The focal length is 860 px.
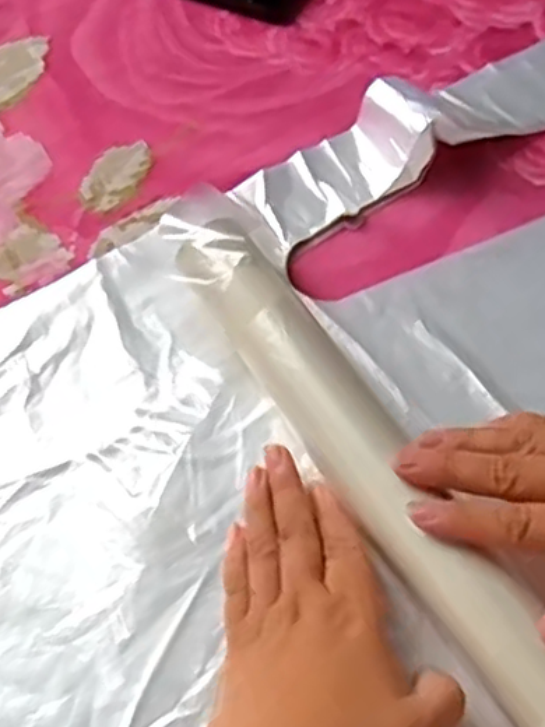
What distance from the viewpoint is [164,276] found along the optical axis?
0.451 metres

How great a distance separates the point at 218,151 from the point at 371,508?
233 mm

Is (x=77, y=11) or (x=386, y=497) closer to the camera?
(x=386, y=497)

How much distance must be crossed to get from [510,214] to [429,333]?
0.094 meters

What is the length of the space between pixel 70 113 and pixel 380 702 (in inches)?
14.69

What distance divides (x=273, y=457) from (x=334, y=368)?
1.94 inches

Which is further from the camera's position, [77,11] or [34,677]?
[77,11]

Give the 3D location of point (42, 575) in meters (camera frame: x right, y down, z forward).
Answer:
(-0.101, 0.093, 0.380)

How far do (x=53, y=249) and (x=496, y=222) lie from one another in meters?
0.242

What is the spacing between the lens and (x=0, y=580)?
37.9 cm

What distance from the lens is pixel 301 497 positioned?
38.0 cm

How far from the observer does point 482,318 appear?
0.433 metres

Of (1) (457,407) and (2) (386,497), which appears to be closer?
(2) (386,497)

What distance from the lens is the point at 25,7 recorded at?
55.1 centimetres

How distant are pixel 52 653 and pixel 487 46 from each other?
0.417 m

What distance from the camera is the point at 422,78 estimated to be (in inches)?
20.30

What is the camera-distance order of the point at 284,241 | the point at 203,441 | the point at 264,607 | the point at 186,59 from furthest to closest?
the point at 186,59, the point at 284,241, the point at 203,441, the point at 264,607

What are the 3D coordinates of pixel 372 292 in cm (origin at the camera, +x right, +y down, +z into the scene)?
(5.2, -3.6, 44.4)

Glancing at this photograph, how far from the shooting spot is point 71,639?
368 mm

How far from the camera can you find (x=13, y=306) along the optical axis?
0.448 m

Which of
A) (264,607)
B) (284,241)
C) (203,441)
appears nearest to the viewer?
(264,607)

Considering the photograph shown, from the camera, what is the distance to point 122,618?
0.370 metres

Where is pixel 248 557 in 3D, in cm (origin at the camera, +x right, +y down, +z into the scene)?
(-1.0, 8.3, 37.0)
